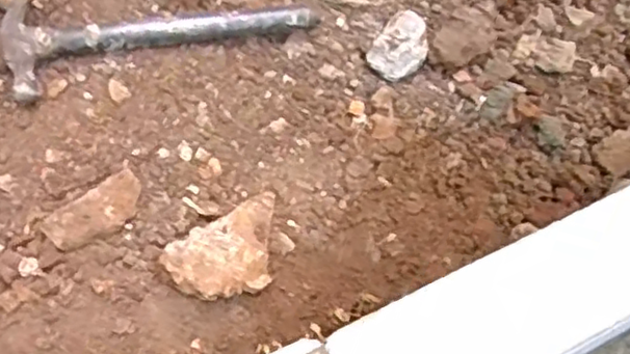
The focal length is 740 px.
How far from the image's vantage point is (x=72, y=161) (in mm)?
673

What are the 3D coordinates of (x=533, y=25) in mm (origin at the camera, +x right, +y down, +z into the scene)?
(267, -185, 900)

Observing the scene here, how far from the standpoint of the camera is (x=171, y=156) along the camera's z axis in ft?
2.279

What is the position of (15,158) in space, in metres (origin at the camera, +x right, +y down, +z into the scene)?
(-0.274, -0.017, 0.674)

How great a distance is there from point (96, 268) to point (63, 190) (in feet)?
0.265

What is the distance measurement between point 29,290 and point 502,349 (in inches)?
15.90

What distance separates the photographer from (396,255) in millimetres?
753

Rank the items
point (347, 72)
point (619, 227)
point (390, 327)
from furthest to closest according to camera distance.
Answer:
1. point (347, 72)
2. point (619, 227)
3. point (390, 327)

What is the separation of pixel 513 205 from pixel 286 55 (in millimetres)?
326

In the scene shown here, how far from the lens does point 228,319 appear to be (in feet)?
2.158

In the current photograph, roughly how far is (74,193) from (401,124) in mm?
342

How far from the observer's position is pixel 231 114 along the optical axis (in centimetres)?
73.2

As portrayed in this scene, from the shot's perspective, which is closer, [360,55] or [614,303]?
[614,303]

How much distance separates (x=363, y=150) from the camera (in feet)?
2.486

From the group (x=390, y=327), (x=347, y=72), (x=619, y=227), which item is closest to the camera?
(x=390, y=327)

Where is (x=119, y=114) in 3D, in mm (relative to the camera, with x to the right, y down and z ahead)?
(-186, -59, 700)

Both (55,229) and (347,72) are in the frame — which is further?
(347,72)

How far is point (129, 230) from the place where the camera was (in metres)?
0.652

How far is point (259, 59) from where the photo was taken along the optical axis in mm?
771

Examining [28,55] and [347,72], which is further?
[347,72]

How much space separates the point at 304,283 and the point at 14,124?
1.024 ft

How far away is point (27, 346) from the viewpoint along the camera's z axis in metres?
0.635

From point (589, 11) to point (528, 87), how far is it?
0.500ft
